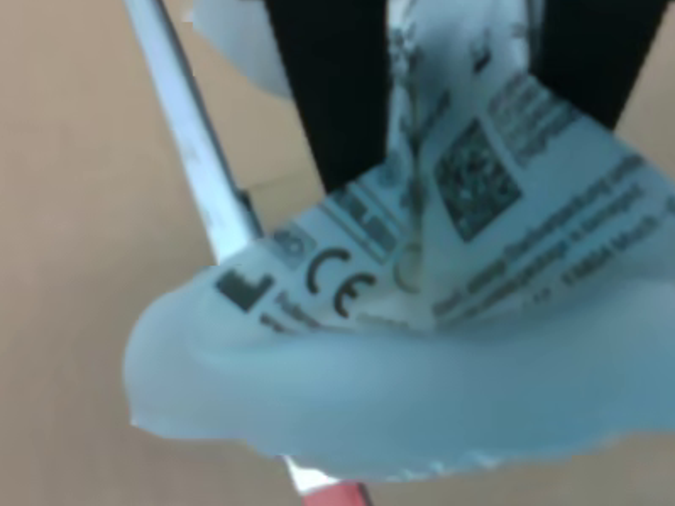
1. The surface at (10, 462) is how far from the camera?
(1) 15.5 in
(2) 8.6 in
(2)
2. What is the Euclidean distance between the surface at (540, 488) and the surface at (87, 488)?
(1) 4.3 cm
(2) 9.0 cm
(2)
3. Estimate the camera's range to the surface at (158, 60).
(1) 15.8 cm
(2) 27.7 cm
(2)
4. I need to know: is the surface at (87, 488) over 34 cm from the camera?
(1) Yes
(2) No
(2)
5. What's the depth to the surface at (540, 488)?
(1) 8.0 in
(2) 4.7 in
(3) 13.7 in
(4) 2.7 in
(1)
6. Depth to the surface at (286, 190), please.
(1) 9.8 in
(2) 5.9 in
(1)
